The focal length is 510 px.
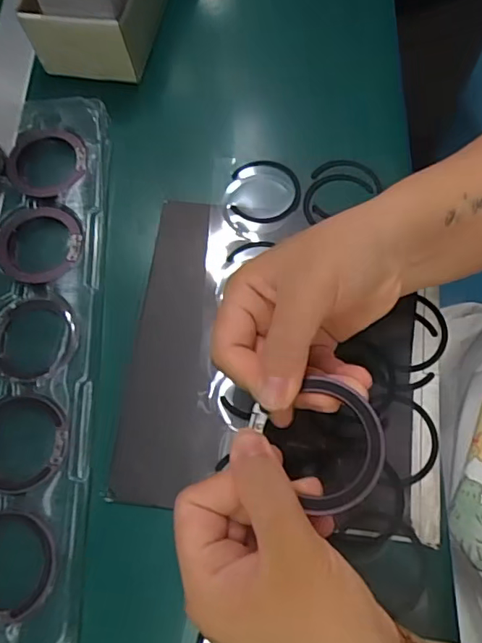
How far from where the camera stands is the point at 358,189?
0.369 meters

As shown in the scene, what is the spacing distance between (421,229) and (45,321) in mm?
239

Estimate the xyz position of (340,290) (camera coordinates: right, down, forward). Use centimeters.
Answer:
(4.5, -1.4, 23.1)

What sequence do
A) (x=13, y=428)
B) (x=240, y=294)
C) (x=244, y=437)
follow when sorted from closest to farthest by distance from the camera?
1. (x=244, y=437)
2. (x=240, y=294)
3. (x=13, y=428)

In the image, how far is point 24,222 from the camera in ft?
1.196

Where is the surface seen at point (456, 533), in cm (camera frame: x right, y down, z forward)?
(13.3, 13.1, 31.9)

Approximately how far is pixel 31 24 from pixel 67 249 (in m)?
0.173

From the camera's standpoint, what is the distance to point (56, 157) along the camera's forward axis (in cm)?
38.8

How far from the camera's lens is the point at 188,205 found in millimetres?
367

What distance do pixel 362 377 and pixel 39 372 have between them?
20.6cm

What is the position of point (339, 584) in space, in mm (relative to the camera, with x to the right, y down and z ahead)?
(36, 96, 188)

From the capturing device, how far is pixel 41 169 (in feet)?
1.281

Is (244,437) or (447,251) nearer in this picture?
(244,437)

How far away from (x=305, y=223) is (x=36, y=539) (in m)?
0.258

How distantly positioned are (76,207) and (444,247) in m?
0.243

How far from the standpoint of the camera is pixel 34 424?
1.035ft

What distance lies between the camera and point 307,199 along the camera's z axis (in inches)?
14.34

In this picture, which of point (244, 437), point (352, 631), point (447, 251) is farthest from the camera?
point (447, 251)

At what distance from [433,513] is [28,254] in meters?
0.305

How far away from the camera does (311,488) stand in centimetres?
21.0

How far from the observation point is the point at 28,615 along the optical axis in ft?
0.907

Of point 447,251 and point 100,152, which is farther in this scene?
point 100,152

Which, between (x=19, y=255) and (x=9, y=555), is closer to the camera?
(x=9, y=555)
